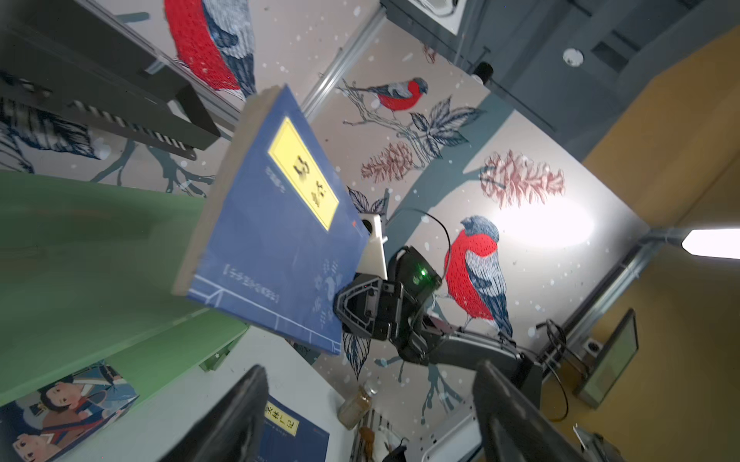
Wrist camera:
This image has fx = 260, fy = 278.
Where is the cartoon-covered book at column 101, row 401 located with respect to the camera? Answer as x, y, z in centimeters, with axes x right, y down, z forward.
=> -26.2, 16.3, 25.5
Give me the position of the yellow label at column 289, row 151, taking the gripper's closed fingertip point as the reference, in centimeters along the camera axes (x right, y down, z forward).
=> -5.1, -9.6, 7.7
